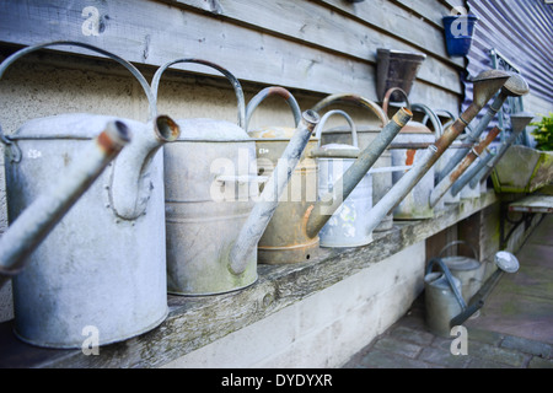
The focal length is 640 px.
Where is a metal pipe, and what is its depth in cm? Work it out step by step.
Location: (272, 194)
Edge pixels: (232, 272), (313, 111)
Span in pixels = sqrt((313 - 232)^2 + (272 - 111)^2) = 180 px
True span ≈ 32.1 cm
Depth = focal length * true span / span in pixels = 640 * 32.1 / 180 = 114.1 cm
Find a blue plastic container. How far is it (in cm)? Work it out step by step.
Location: (458, 33)
Edge pixels: (455, 55), (462, 15)
Span in pixels = sqrt((462 - 455)^2 + (55 - 15)^2) = 41 px
True span ≈ 18.7 cm
Depth = focal length * true span / span in pixels = 640 * 18.7 / 41 = 291.9 cm
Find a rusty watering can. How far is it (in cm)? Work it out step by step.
Location: (220, 197)
Edge pixels: (203, 292), (237, 81)
Span in pixels = sqrt((237 - 203)^2 + (292 - 81)^2) = 214 px
True span ≈ 39.9 cm
Depth = focal length * true span / span in pixels = 640 * 39.9 / 214 = 119.3 cm
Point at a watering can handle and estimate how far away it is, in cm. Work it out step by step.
Location: (210, 65)
Edge pixels: (157, 69), (242, 95)
Span in pixels = sqrt((242 - 157)^2 + (95 - 69)^2) = 89 px
True span ≈ 16.5 cm
Depth = focal length * true span / span in pixels = 640 * 16.5 / 89 = 118.7 cm
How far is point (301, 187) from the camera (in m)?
1.40
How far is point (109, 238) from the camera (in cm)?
102.5
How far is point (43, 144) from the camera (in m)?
1.01
